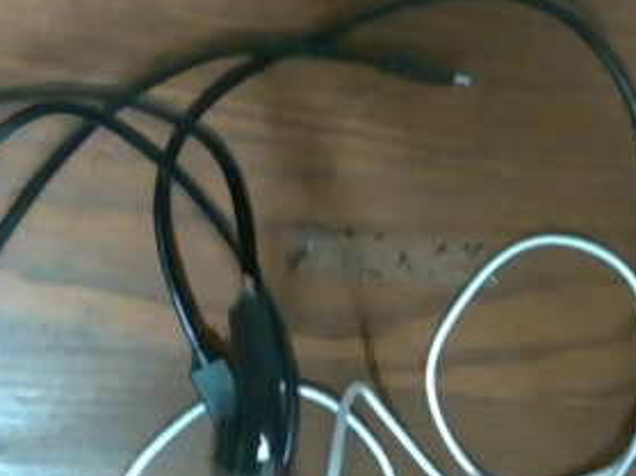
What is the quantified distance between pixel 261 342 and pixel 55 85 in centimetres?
10.8

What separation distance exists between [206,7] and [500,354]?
6.43 inches

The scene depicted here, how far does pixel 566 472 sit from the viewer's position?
29.7 cm

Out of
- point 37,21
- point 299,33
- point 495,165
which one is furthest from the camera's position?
point 495,165

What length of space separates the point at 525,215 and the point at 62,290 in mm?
168

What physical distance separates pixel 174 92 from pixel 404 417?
0.14 m

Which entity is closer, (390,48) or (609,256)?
(390,48)

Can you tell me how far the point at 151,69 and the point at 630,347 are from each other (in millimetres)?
211

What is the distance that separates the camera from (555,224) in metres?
0.29

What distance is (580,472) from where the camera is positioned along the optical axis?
0.30 metres

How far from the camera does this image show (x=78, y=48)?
233mm

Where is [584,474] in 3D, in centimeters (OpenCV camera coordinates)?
(10.7, 9.6, 30.0)

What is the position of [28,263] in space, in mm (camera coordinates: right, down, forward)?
(-94, 8, 233)

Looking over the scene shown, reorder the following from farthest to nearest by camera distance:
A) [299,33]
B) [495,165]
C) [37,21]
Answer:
[495,165] > [299,33] > [37,21]

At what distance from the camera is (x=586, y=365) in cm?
29.5

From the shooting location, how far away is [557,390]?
11.51 inches

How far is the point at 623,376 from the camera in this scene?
300mm

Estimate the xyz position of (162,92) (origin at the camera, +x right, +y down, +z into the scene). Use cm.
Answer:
(-5.1, -4.7, 24.1)

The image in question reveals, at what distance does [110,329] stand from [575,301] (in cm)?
17.5

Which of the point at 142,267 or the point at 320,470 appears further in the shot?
the point at 320,470

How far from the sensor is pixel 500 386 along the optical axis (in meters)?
0.28

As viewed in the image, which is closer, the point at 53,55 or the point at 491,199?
the point at 53,55

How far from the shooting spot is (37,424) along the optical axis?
0.777ft
